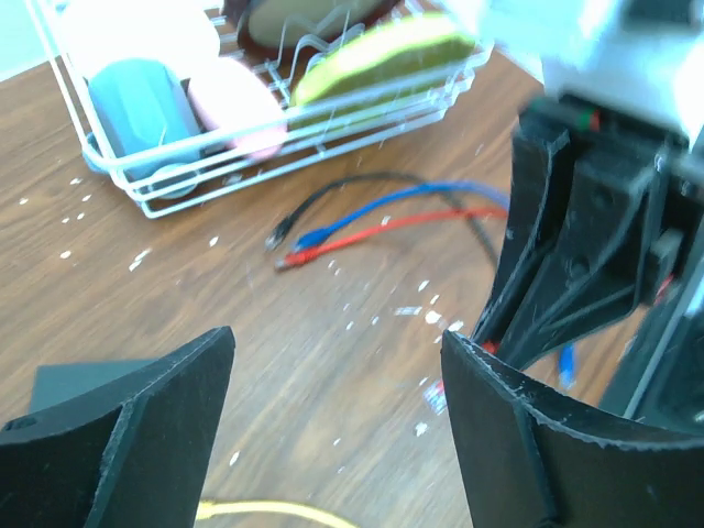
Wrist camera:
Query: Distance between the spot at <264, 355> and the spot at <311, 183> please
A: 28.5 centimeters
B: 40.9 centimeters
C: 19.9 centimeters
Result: C
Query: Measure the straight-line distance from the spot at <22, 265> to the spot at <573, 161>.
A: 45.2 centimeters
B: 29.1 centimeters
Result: A
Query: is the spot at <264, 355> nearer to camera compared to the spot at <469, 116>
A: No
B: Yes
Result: B
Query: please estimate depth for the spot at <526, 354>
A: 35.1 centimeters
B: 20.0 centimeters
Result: B
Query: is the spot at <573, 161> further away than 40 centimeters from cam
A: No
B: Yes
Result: A
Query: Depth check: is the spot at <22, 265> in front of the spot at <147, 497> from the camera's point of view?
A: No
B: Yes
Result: A
